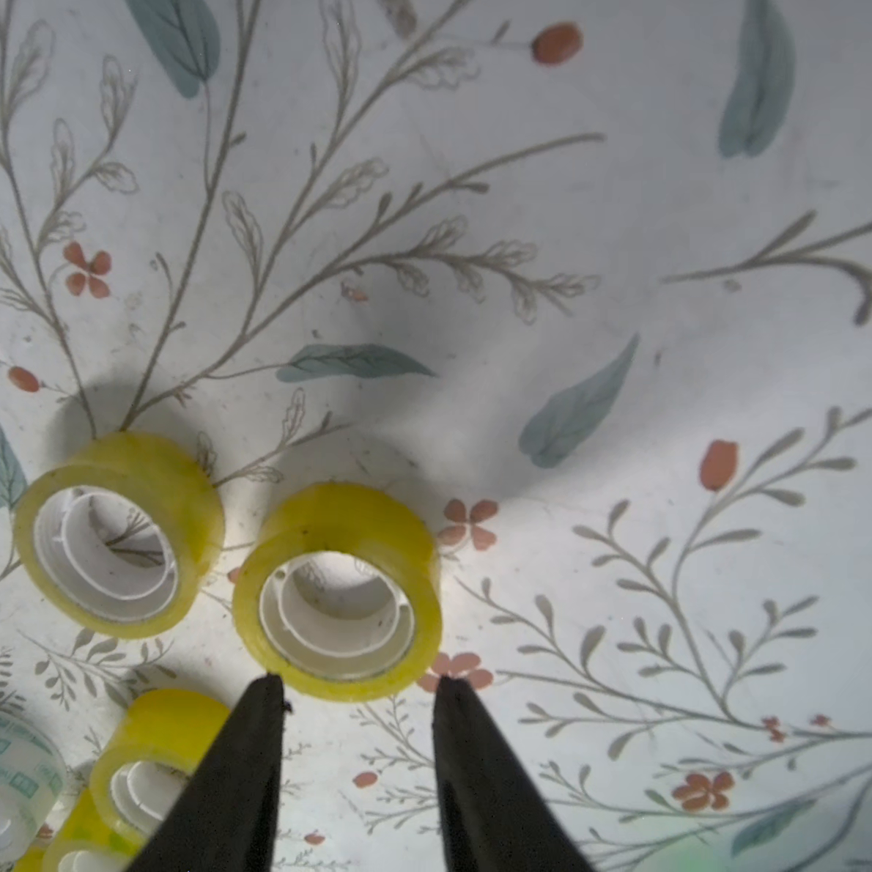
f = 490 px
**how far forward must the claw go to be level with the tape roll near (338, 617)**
3.5 cm

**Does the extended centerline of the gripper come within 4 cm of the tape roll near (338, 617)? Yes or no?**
yes

